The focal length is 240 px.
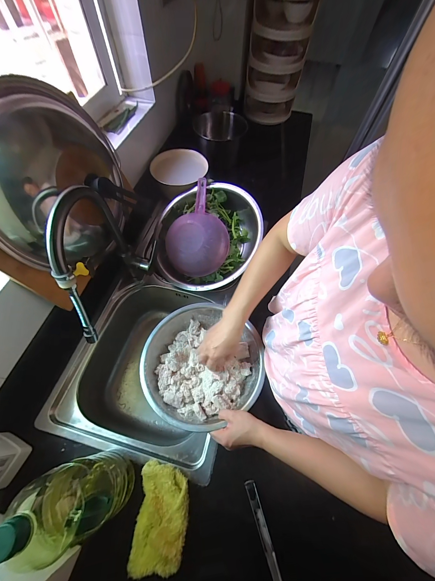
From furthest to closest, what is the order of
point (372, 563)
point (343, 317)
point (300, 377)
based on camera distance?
point (372, 563)
point (300, 377)
point (343, 317)

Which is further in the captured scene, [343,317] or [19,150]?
[19,150]

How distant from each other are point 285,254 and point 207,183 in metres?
0.466

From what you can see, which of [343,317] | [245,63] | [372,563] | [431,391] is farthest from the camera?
[245,63]

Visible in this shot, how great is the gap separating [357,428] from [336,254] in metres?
0.213

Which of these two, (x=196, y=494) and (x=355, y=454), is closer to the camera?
(x=355, y=454)

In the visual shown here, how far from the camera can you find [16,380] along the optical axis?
1.892 feet

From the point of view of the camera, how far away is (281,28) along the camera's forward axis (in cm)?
119.2

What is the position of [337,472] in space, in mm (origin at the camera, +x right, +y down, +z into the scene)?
(181, 274, 360)

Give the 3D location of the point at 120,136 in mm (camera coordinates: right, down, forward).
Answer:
(-319, -509, 791)

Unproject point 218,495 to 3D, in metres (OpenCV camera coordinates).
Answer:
(0.002, 0.436, 0.510)

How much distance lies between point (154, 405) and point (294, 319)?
34.7cm

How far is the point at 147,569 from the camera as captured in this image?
42.1cm

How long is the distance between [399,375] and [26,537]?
0.434 m

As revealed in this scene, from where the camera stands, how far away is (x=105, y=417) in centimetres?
69.8

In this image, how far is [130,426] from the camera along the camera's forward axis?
68.9 cm

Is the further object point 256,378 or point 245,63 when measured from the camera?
point 245,63

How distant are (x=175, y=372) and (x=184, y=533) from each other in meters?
0.285

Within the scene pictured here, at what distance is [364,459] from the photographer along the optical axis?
0.304 meters

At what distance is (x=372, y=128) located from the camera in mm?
1360

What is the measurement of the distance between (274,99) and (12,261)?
1.515m

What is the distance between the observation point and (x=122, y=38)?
2.312 ft

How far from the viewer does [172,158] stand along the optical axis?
941 millimetres
